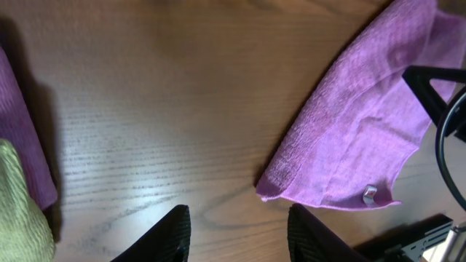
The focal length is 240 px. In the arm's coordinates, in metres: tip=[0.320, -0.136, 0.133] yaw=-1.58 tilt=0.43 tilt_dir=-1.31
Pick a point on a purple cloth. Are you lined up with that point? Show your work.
Purple cloth: pixel (352, 141)
Going straight down, the gripper lands at: (171, 119)
Offset right in the picture ≈ 0.234 m
Offset up in the picture ≈ -0.055 m
Picture right, in the arm's axes = (cos(yaw), sin(yaw)) = (cos(-1.58), sin(-1.58)) = (-0.009, -1.000)
Picture up, in the arm's axes = (-sin(yaw), cos(yaw)) = (1.000, -0.009)
Move = offset right · picture right + offset up · picture up = 0.234 · (-0.009, -1.000) + (-0.055) · (1.000, -0.009) = (-0.057, -0.234) m
Target = tip + move = (0.320, -0.136) + (-0.057, -0.234) = (0.263, -0.370) m
Distance to move = √((-0.057)² + (-0.234)²) = 0.241 m
Lined up (within 0.02 m)? 0.241 ≥ 0.02, so no
